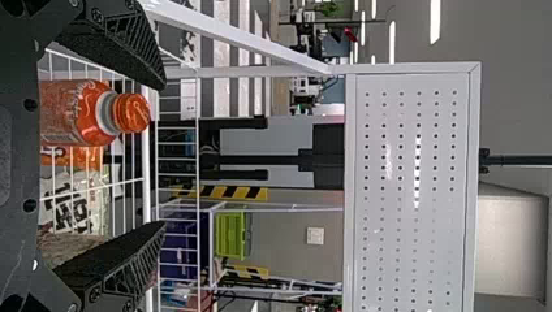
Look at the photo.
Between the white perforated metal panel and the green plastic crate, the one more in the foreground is the white perforated metal panel.
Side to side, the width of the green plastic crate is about 23 centimeters.
